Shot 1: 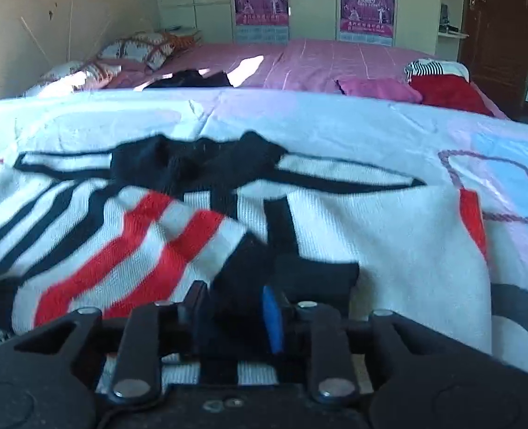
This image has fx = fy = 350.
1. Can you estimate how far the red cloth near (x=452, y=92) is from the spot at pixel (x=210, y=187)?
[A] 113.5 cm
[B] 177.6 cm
A
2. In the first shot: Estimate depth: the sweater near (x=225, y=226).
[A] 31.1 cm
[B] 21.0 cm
B
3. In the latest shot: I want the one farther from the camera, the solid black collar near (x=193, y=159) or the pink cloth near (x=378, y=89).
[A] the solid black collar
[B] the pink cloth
B
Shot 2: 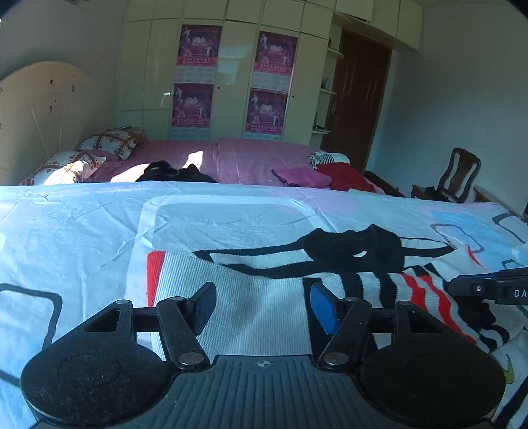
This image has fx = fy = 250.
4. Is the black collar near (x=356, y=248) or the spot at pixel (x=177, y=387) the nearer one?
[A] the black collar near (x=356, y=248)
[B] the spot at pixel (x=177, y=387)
B
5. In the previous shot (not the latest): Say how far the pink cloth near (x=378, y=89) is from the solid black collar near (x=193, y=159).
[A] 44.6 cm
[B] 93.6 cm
B
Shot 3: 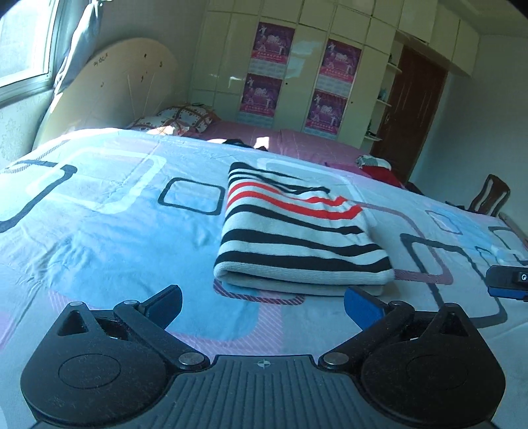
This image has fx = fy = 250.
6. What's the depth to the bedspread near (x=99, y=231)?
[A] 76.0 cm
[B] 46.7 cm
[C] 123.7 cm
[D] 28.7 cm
D
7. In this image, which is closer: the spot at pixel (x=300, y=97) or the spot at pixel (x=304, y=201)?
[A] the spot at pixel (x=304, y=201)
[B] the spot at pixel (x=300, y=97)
A
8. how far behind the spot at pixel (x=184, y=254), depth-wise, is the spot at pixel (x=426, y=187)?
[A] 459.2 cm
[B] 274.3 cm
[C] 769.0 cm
B
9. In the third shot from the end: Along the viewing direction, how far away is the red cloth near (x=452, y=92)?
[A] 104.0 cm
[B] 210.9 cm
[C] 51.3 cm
A
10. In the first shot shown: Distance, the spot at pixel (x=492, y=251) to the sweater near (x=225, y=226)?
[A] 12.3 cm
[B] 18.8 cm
B
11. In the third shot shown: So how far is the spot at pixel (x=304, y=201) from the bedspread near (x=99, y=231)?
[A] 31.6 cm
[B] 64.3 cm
A
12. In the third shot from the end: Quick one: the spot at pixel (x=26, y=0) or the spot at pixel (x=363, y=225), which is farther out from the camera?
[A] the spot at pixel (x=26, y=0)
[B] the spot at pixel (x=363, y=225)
A
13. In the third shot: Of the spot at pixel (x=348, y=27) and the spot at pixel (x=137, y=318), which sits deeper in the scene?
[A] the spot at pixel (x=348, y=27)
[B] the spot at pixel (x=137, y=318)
A
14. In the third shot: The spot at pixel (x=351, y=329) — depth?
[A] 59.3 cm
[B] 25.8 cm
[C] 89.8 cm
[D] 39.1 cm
B
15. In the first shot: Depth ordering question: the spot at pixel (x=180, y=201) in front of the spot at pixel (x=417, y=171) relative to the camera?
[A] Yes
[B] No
A
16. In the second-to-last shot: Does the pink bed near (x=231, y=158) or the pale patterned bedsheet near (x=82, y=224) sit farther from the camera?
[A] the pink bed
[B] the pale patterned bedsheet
A
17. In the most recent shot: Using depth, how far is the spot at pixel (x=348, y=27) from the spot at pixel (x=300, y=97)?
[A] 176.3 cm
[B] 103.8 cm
B
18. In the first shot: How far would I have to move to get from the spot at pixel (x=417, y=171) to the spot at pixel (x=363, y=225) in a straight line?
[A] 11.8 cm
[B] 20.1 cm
A
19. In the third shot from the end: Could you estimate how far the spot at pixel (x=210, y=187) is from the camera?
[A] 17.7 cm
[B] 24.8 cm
B
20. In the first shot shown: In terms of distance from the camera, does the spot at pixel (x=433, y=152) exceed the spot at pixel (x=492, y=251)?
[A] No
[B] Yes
B
